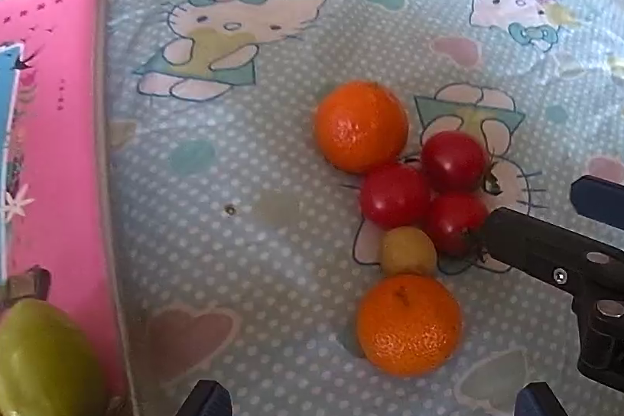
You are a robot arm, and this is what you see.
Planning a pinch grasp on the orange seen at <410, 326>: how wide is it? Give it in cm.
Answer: The orange seen at <410, 326>: about 3.9 cm.
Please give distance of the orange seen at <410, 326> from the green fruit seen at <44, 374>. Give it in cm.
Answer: About 12.2 cm apart.
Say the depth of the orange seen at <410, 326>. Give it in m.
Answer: I'd estimate 0.165 m.
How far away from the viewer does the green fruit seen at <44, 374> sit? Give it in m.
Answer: 0.110 m or so.
